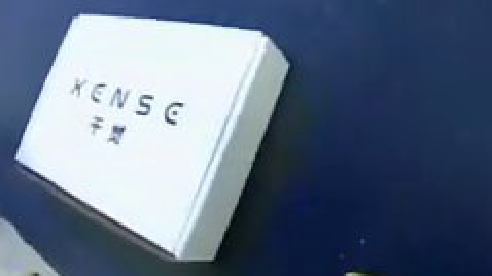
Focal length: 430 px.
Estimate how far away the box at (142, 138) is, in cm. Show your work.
Actual span ≈ 14.6 cm
Edge pixels: (110, 218), (189, 24)
Span in the image = sqrt((189 - 110)^2 + (218 - 24)^2) = 209 px
Depth = focal length * actual span / span in the image = 430 * 14.6 / 209 = 30.0 cm
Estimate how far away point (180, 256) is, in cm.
24.6
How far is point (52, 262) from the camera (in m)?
0.36
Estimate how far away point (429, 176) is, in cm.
21.3
